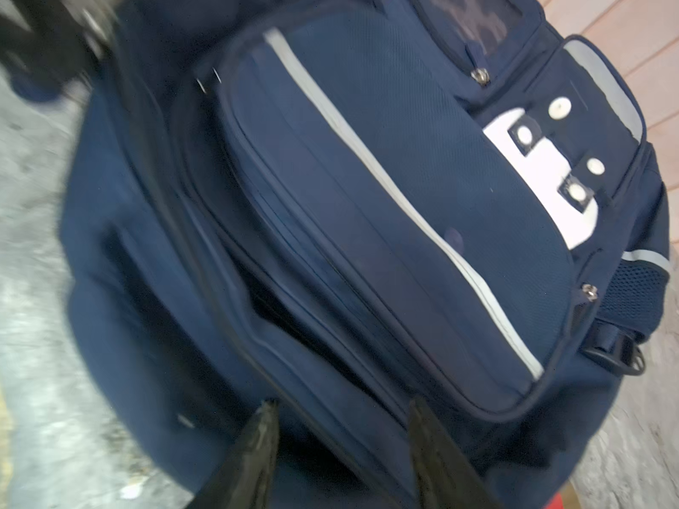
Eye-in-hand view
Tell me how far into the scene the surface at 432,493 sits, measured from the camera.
The camera is 2.9 inches from the surface at 432,493.

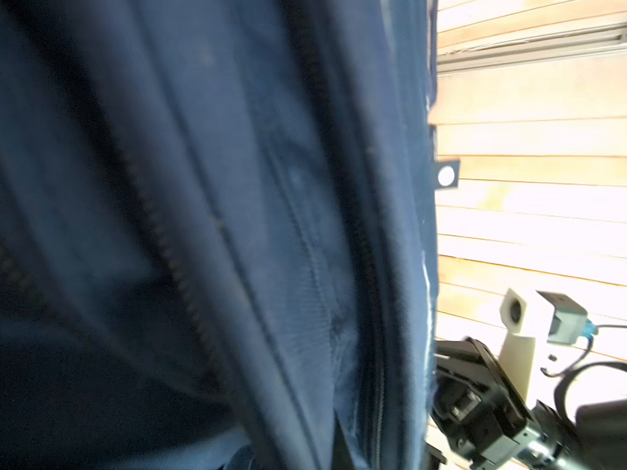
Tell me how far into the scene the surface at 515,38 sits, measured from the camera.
The camera is 25.9 inches from the surface at 515,38.

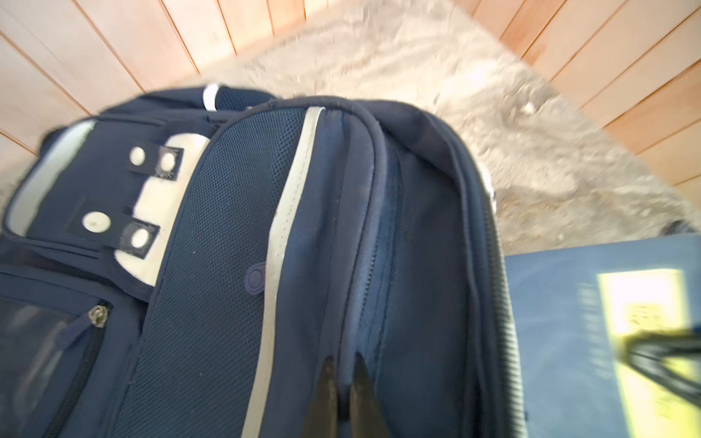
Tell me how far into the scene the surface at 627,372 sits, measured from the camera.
The camera is 5.3 inches from the surface at 627,372.

